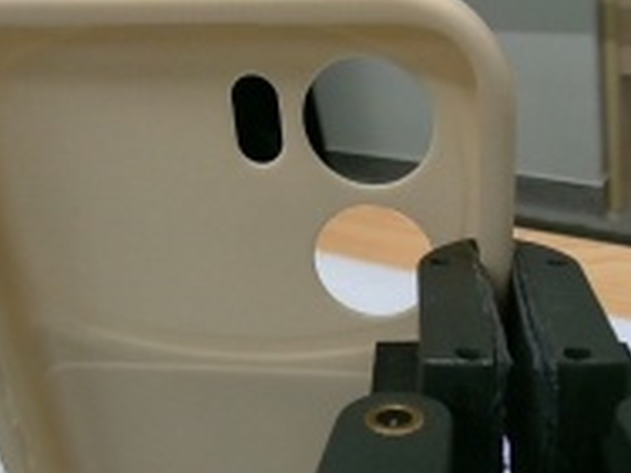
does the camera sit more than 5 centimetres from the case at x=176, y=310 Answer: Yes
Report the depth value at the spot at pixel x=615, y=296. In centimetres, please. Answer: 43.8 centimetres
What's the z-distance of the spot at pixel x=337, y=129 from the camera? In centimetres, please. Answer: 190.8 centimetres
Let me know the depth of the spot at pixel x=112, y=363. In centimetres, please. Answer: 11.4 centimetres
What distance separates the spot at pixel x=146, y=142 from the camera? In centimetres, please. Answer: 9.9 centimetres
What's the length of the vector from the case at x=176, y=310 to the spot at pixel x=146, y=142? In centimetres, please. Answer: 2.4 centimetres
